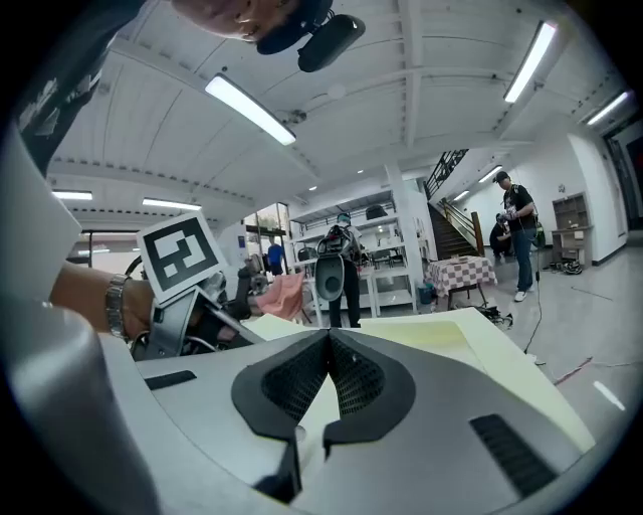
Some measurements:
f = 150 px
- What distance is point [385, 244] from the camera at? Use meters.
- 2.17 m
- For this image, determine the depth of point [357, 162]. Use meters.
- 2.67 m
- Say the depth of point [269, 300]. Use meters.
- 2.26 m
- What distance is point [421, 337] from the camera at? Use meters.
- 0.23 m
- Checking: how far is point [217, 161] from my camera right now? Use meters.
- 1.93 m
